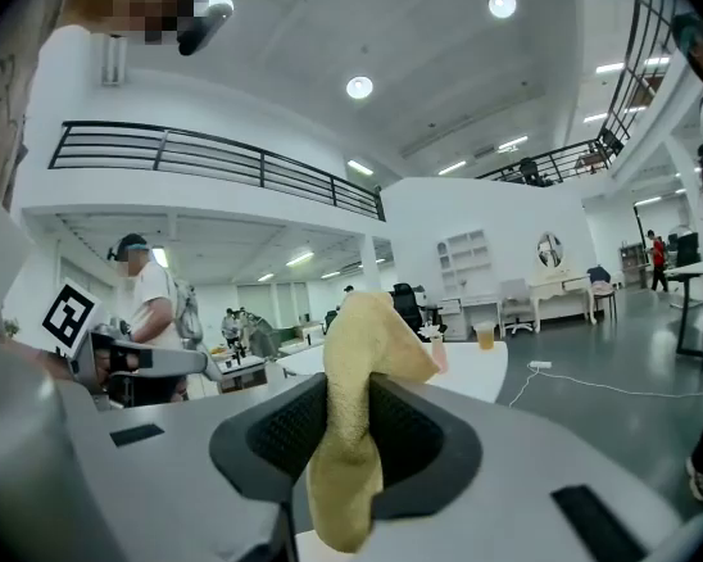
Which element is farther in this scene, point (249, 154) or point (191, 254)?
point (191, 254)

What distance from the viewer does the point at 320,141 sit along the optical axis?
3750mm

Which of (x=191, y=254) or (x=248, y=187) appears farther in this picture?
(x=191, y=254)

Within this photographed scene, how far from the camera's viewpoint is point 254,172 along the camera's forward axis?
2548mm

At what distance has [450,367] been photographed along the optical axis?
66.3 cm

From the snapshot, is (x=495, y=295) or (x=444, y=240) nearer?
(x=495, y=295)

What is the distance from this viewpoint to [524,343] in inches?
82.75

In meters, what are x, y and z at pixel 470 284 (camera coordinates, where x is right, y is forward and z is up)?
(2.216, 3.240, -0.071)

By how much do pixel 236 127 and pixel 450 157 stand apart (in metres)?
7.512

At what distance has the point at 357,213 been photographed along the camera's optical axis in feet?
12.129

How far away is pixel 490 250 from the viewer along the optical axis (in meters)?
2.972

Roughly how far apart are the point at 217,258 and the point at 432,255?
4.606 m

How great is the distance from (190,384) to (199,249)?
8.582ft

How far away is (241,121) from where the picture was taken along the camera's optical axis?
250.0 cm

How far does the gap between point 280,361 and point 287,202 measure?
229.2 centimetres

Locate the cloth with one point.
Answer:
(357, 420)

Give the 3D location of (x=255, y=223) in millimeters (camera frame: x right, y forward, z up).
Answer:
(-1507, 2749, 894)

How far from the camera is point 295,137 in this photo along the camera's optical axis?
3.290 metres
